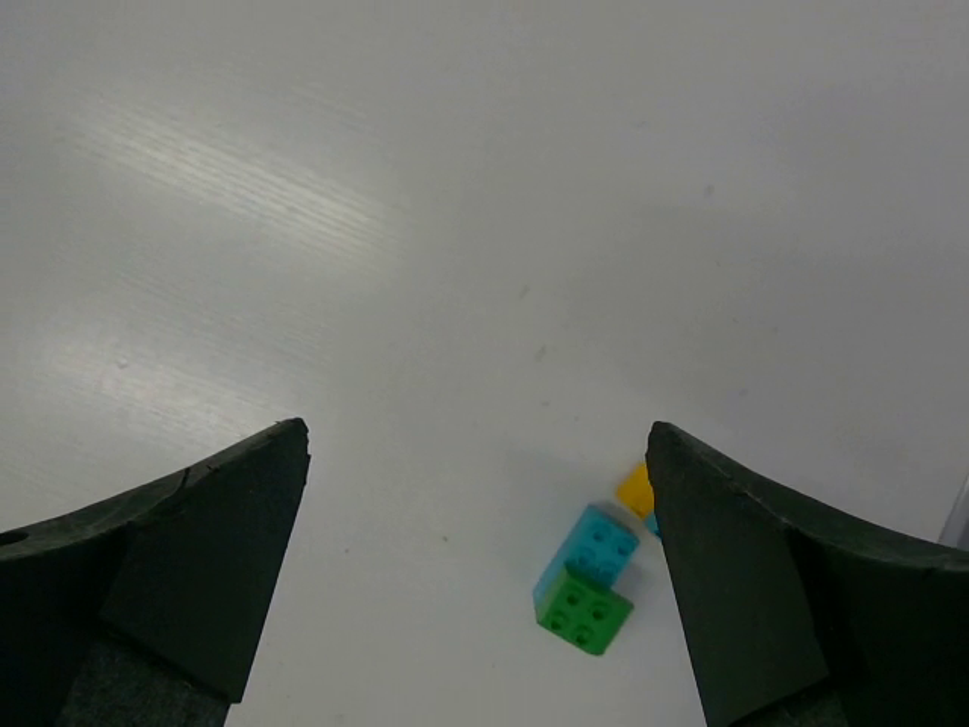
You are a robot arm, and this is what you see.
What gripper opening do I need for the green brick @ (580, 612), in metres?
0.043 metres
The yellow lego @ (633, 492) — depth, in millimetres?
338 millimetres
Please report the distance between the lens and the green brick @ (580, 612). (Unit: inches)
12.6 inches
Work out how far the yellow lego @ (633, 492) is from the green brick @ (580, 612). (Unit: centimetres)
7.1 centimetres
